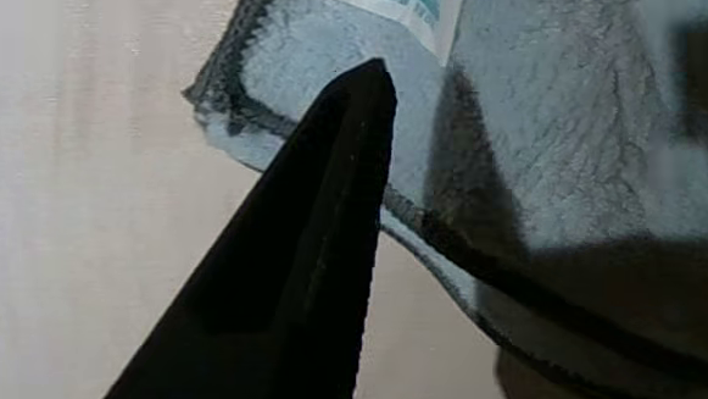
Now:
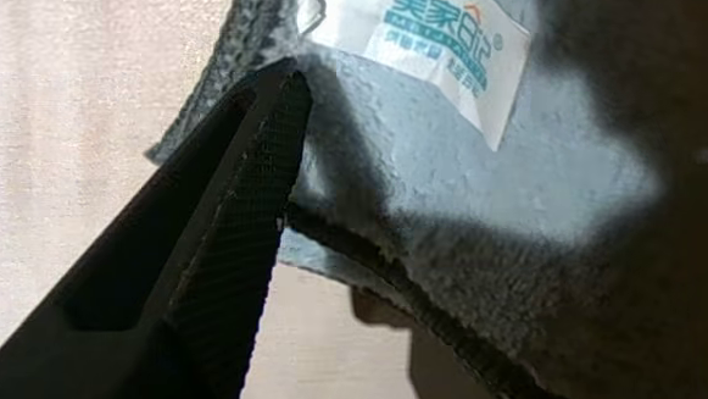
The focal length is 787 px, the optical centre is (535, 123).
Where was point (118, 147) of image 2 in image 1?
[162, 89]
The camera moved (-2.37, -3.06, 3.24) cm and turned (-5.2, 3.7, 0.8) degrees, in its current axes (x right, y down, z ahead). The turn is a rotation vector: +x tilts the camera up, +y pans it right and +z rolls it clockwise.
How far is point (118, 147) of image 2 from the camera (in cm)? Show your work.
Same point in image 1: (162, 89)
Lens distortion: small
Without the rotation = (162, 89) rotated by (5.2, -3.7, -0.8) degrees = (93, 20)
Shift in y = 20 − 147 = -127 px
Pixels from centre = 20 − 123 = -103 px
Depth = (focal length × move down − pixels from centre × move ahead) ÷ shift = (787 × (-3.06) − (-103) × 3.24) ÷ (-127) = (-2408.22 − (-333.72)) ÷ (-127) = -2074.5 ÷ (-127) = 16.3 cm
